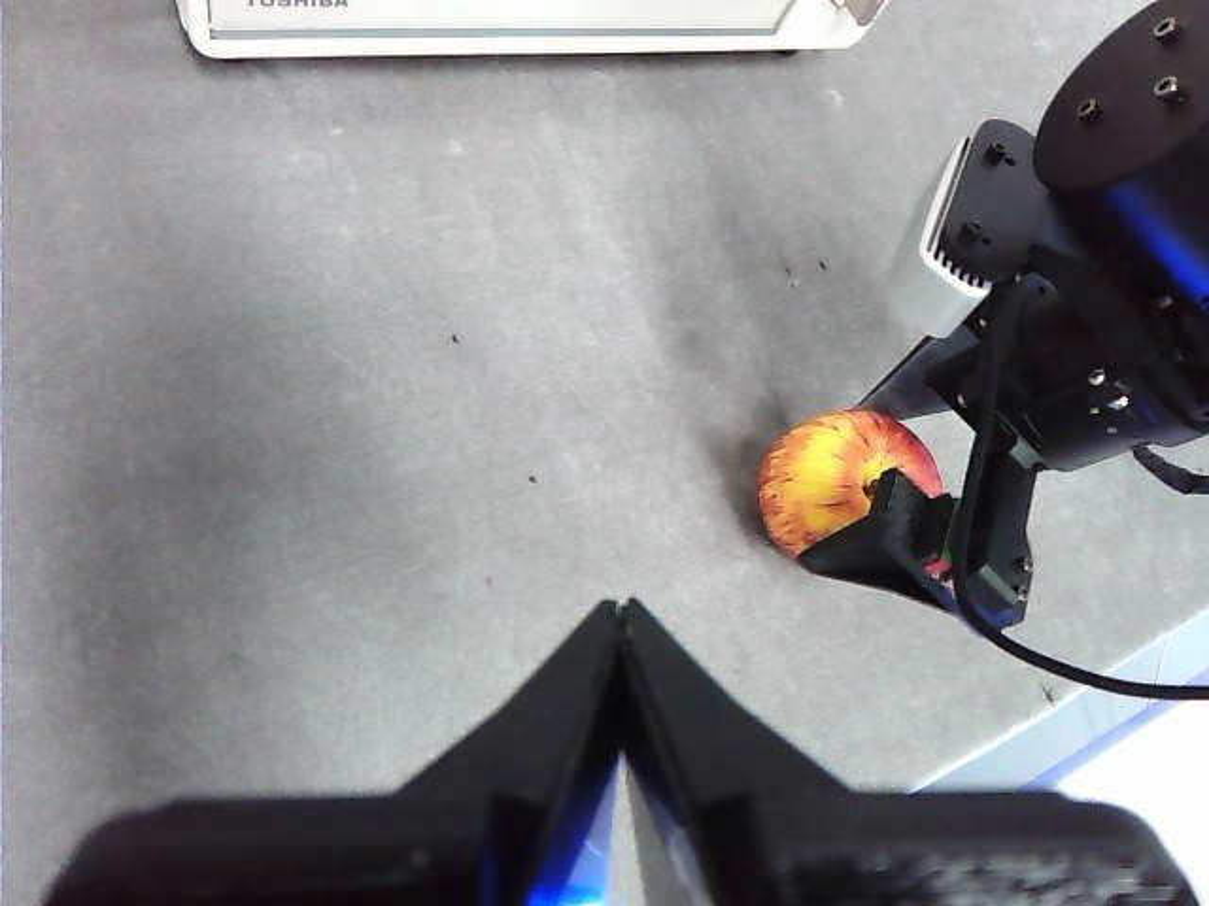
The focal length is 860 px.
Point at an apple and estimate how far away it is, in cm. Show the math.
Location: (820, 472)
Edges: (760, 507), (918, 438)
Size in pixels = sqrt((918 - 760)^2 + (507 - 438)^2) = 172 px
Physical size: about 7.2 cm
Depth = focal length * physical size / size in pixels = 860 * 7.2 / 172 = 36.0 cm
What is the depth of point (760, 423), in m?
0.421
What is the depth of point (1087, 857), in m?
0.051
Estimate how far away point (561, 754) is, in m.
0.085
